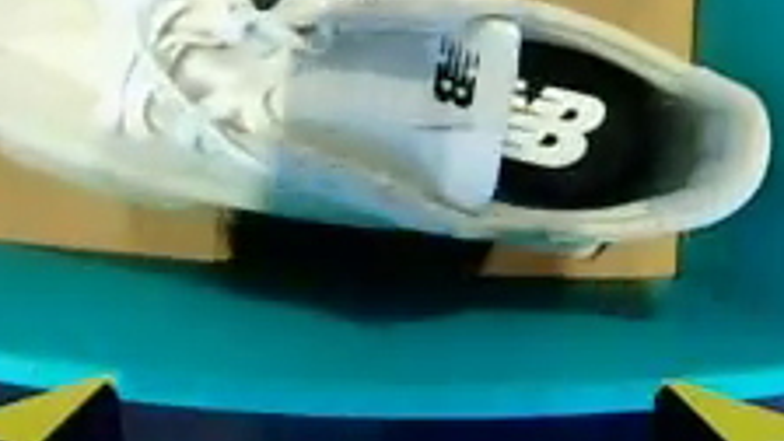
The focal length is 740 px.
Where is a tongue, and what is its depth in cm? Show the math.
Pixel: (414, 103)
Edges: (293, 77), (507, 117)
Size in pixels = √((507 - 293)² + (117 - 77)²) = 218 px
Real size ≈ 6.0 cm
Depth = focal length · real size / size in pixels = 740 · 6.0 / 218 = 20.4 cm
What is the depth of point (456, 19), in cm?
20.6
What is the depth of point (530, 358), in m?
0.201
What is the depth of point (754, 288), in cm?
26.3
